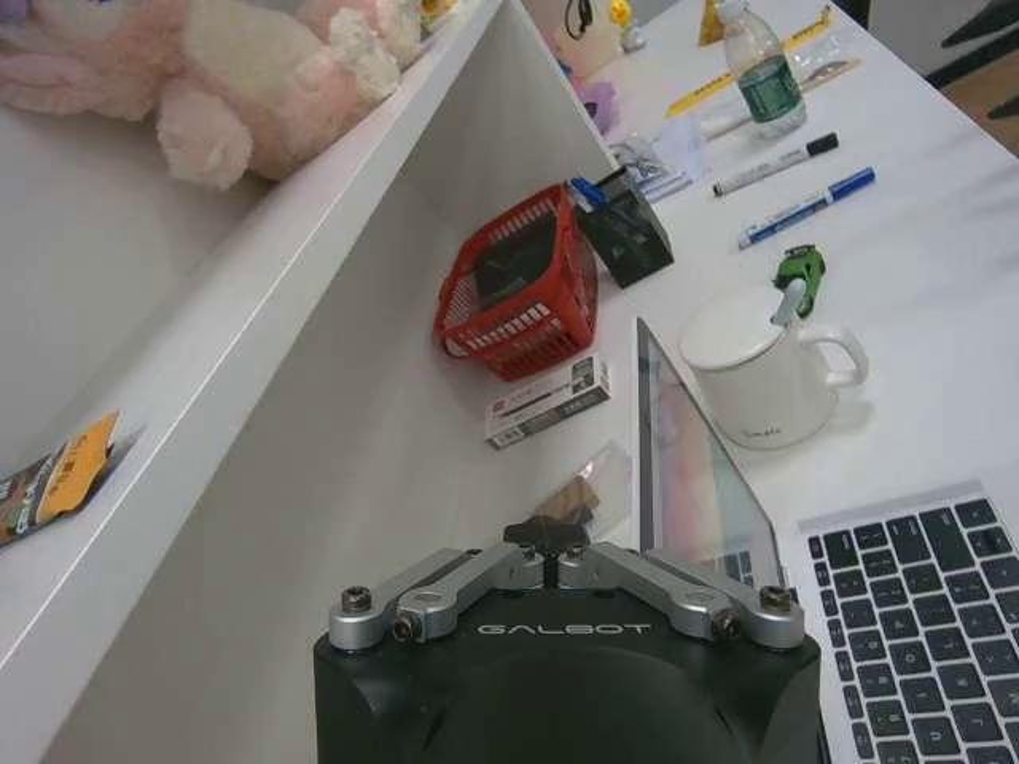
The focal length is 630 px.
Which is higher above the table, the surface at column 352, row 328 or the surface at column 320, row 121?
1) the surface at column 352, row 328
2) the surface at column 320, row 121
2)
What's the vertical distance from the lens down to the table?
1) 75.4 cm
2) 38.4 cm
2)
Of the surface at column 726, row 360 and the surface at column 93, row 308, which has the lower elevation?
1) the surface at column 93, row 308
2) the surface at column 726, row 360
2)
